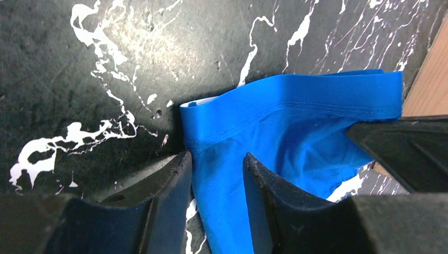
camera depth of the fabric located at (282, 118): 18 cm
the fabric located at (282, 118) lateral offset from jaws: Right 5 cm
